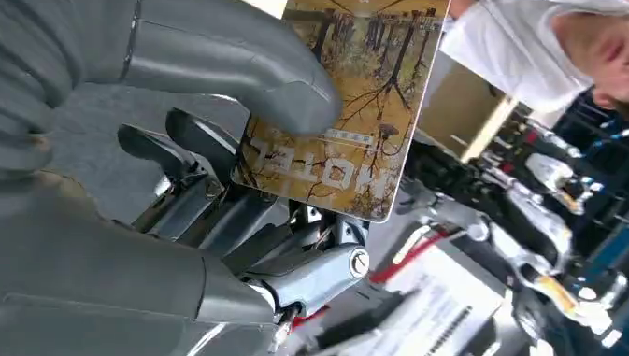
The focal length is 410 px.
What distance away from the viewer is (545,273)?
5.464 feet

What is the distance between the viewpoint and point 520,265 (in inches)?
66.00

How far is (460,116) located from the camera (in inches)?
96.69

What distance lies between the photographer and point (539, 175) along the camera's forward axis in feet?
12.171

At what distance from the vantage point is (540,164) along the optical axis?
3.722 metres

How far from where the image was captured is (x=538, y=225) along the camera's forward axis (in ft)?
5.805

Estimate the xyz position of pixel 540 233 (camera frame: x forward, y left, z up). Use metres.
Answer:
(1.743, -1.002, -0.244)

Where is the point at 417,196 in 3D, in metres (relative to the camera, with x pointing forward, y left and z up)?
(1.950, -0.501, -0.090)

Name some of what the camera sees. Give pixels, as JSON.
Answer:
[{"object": "card", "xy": [361, 73]}]

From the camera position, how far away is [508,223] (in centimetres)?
182.5

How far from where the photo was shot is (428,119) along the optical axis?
265.0 cm
